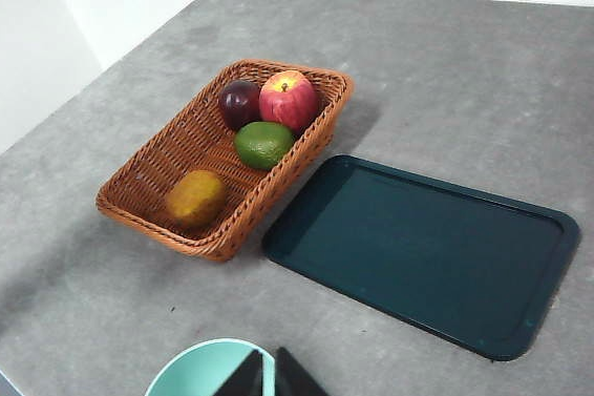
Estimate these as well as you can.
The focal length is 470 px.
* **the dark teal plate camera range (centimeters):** 43.1
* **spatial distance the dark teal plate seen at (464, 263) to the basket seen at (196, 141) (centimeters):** 35.3
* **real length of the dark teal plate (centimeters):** 26.3
